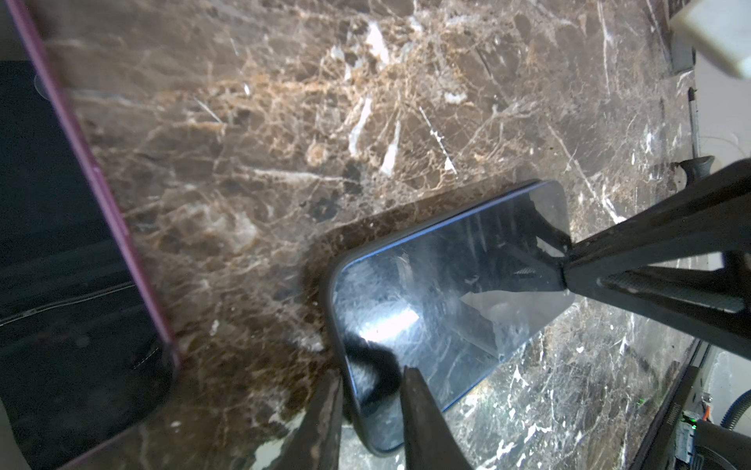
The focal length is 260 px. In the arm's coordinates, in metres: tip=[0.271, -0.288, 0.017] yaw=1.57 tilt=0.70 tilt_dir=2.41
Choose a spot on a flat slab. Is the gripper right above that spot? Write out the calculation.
Flat slab: pixel (69, 264)
Spot straight below the gripper: (369, 387)
Gap right in the picture ≈ -0.077 m
Gap up in the picture ≈ 0.044 m
Picture right, in the arm's axes = (cos(yaw), sin(yaw)) = (cos(1.57), sin(1.57)) = (0.001, 1.000)
Picture up, in the arm's axes = (-sin(yaw), cos(yaw)) = (-1.000, 0.001)
Move = gap right × picture right + gap up × picture up = -0.077 × (0.001, 1.000) + 0.044 × (-1.000, 0.001) = (-0.044, -0.077) m
Goal = tip + move = (0.271, -0.288) + (-0.044, -0.077) = (0.227, -0.365) m
Length of the move = √((-0.044)² + (-0.077)²) = 0.089 m
Lined up (within 0.02 m)? 0.089 ≥ 0.02, so no
